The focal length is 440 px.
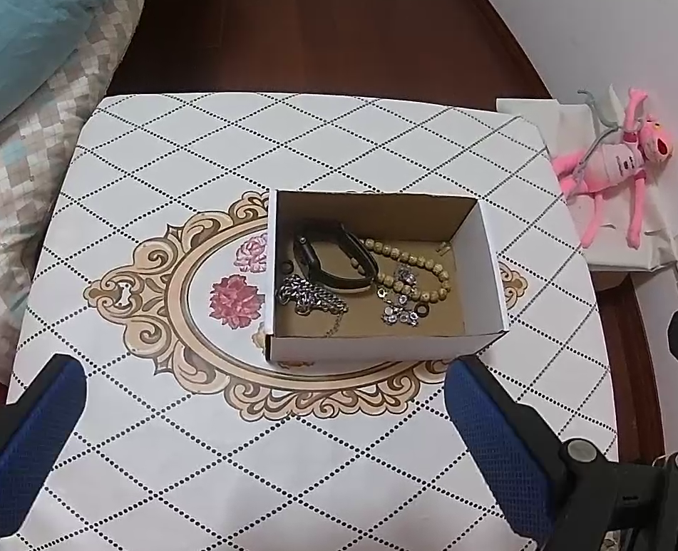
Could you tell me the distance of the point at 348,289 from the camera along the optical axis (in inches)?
14.37

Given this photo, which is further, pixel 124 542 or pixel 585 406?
pixel 585 406

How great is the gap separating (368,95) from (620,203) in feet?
2.328

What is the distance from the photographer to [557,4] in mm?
959

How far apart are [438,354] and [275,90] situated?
947 millimetres

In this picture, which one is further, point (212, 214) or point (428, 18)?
point (428, 18)

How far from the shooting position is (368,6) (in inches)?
52.22

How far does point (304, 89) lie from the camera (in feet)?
3.587

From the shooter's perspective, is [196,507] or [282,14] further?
[282,14]

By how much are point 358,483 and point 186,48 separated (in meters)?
1.238

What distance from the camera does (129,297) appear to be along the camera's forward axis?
0.342 m

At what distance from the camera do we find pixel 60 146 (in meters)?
0.414

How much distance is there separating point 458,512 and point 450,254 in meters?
0.231

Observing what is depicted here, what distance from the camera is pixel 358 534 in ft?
0.964

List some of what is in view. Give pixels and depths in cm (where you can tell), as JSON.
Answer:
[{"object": "metal chain", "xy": [311, 296]}, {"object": "black band", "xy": [327, 257]}, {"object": "tangled jewelry", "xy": [366, 277], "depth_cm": 35.8}, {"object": "beaded bracelet", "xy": [409, 270]}, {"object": "cardboard box", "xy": [384, 352], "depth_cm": 32.7}, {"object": "table", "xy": [259, 495], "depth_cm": 29.7}]

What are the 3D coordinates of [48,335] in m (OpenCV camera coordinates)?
(-0.244, 0.058, 0.313)

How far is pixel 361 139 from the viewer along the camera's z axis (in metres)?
0.453

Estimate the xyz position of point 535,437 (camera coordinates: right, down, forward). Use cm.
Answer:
(4.3, 3.5, 8.2)
